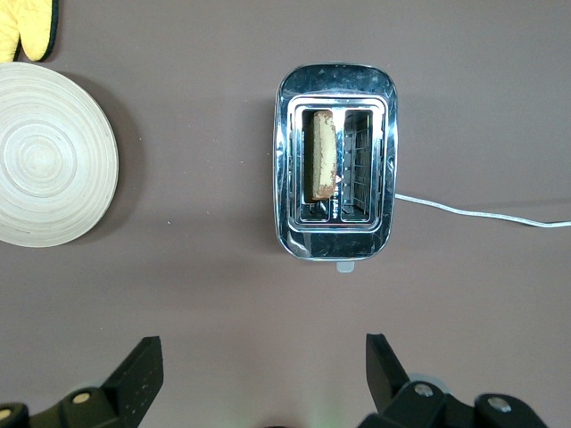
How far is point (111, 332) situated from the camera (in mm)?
655

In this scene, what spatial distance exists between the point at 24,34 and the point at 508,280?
0.941 m

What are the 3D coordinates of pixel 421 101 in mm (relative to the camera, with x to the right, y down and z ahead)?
(230, -196, 590)

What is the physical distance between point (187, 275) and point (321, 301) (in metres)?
0.253

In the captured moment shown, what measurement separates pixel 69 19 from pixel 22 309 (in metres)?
0.531

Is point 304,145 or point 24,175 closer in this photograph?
point 304,145

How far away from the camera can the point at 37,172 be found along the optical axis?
0.597 m

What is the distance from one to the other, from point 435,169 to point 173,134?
464 mm

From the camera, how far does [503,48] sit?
1.892ft

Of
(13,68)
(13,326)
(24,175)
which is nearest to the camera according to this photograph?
(13,68)

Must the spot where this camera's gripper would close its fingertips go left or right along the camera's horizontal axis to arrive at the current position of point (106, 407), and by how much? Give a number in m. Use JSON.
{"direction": "left", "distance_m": 0.042}

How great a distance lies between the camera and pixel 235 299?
0.644m

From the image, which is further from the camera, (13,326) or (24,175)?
(13,326)

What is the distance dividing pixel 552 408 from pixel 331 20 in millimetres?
846

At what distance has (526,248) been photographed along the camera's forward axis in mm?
629

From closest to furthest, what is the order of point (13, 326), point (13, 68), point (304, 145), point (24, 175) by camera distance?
point (304, 145) → point (13, 68) → point (24, 175) → point (13, 326)

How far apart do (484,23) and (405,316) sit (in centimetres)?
52.9

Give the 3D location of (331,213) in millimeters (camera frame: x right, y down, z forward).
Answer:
(57, -2, 450)

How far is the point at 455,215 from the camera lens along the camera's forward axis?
2.033ft

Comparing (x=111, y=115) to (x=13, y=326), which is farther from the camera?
(x=13, y=326)

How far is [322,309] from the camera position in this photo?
0.648 metres

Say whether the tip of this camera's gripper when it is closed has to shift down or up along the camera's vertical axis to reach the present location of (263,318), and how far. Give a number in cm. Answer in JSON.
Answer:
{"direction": "down", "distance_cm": 13.5}

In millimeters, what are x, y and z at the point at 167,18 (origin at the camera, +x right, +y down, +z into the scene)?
(-200, -329, 570)

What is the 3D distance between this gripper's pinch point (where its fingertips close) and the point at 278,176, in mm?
291

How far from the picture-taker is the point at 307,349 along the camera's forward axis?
0.660 meters

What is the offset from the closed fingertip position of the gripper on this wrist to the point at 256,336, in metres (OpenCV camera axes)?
(-0.048, 0.171, 0.492)

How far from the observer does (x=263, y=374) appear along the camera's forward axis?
66.8cm
